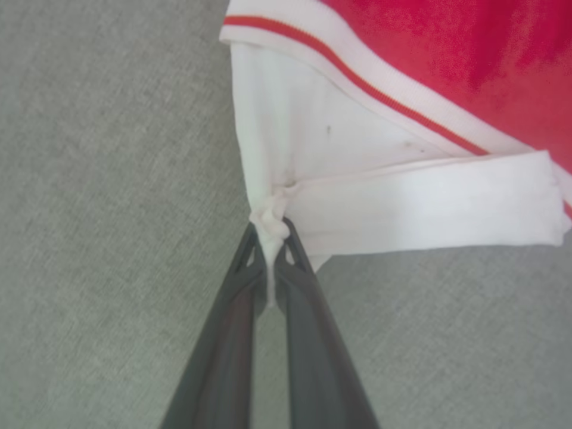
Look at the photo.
I want to know how far point (74, 210) is from the camera.
A: 65 millimetres
B: 94 millimetres
C: 137 millimetres
C
In this picture, how far from the camera is point (198, 215)?
A: 185 millimetres
B: 131 millimetres
B
camera to point (407, 383) distance pls
A: 216 millimetres
B: 136 millimetres
B
whether point (156, 363) is farther from the viewer than point (465, 192)
A: Yes
B: No
A
From the camera, how far is point (77, 154)?
A: 90 millimetres
B: 134 millimetres
B
